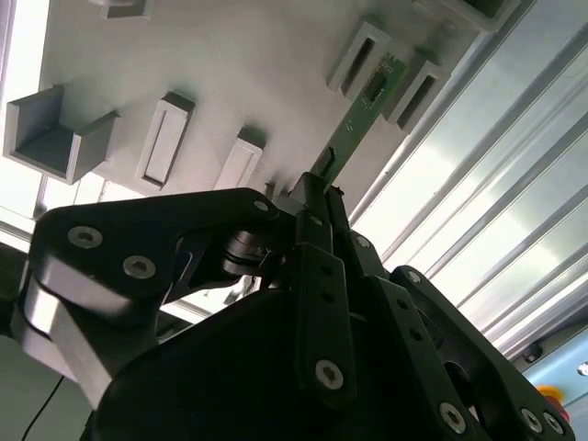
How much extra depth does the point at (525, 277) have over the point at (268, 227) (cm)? By about 16.1 cm.
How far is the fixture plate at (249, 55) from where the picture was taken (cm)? It's roughly 19.7 cm from the lens.
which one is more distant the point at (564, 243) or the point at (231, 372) The point at (564, 243) is the more distant one.
